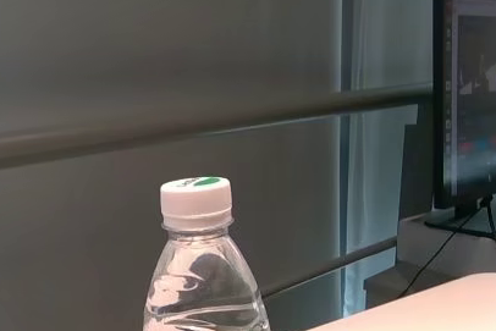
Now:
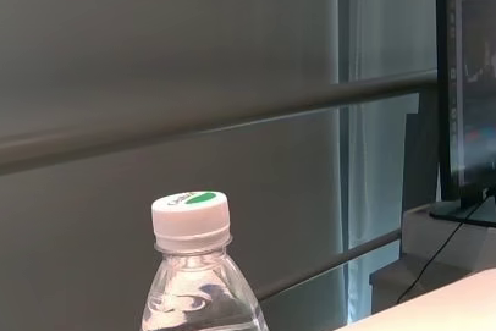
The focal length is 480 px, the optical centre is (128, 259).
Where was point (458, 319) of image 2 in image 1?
[444, 319]
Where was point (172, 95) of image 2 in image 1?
[178, 98]
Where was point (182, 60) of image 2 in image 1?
[189, 64]
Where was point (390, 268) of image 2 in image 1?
[384, 274]
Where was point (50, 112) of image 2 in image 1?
[59, 110]
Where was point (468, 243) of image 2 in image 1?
[460, 252]
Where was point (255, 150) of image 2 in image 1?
[257, 155]
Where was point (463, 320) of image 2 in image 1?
[448, 320]
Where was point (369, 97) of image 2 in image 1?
[369, 106]
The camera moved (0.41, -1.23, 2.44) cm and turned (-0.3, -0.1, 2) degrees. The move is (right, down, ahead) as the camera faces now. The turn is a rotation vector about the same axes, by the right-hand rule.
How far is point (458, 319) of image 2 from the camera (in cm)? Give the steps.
Match in image 1: (444, 319)
Lens distortion: small
Without the rotation = (444, 319) rotated by (0.3, 0.1, -2) degrees = (447, 305)
Shift in y = 305 - 319 = -14 px
Pixels from centre = 305 - 259 = 46 px
Depth = (focal length * move down - pixels from centre * move ahead) / shift = (480 * (-1.23) - 46 * 2.44) / (-14) = (-590.4 - 112.24) / (-14) = -702.64 / (-14) = 50.2 cm
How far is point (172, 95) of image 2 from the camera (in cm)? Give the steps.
Match in image 1: (178, 98)
Lens distortion: small
Without the rotation = (178, 98) rotated by (0.3, 0.1, -2) degrees = (173, 94)
Shift in x = 173 - 172 = 1 px, too small to triangulate
Estimated depth ≈ 95.1 cm
